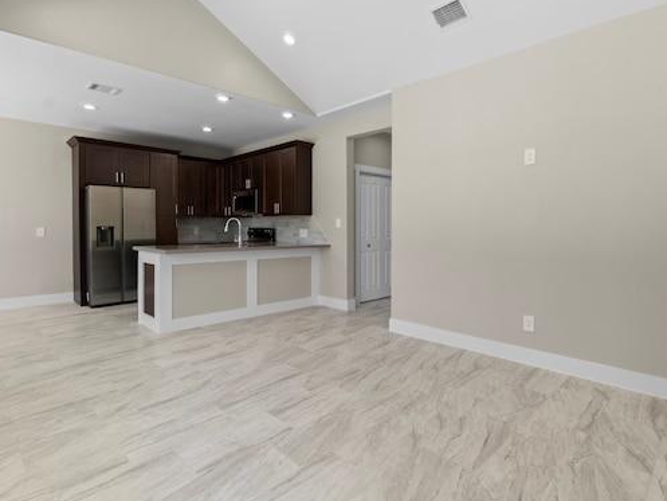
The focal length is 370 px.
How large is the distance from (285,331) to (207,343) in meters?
0.82

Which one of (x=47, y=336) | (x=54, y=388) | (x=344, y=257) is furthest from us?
(x=344, y=257)

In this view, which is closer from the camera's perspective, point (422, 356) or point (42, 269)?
point (422, 356)

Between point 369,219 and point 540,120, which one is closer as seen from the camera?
point 540,120

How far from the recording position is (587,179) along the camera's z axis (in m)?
2.76

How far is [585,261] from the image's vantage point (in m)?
2.79

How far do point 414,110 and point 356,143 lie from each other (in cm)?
160

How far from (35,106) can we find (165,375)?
13.2 feet

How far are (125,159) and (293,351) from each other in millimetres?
4081

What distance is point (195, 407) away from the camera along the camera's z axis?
236 cm

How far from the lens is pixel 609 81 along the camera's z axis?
8.60 feet

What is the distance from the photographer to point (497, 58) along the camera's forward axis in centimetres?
312

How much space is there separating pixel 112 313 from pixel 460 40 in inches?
198

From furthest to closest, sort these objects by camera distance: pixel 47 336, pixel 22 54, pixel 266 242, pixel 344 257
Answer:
pixel 266 242 > pixel 344 257 > pixel 47 336 > pixel 22 54

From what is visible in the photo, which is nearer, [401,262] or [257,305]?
[401,262]

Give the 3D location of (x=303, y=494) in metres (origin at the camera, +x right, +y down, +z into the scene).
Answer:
(-0.13, 1.04, 1.61)

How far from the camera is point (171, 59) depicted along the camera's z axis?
11.9ft

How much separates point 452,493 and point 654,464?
3.44ft

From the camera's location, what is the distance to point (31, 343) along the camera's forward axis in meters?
3.60

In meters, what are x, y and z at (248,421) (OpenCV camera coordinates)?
(-0.50, 1.00, 2.21)

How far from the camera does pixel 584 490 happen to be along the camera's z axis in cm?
165

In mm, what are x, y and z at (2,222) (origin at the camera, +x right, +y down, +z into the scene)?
(-4506, -387, 5007)

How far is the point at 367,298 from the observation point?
5.62 metres
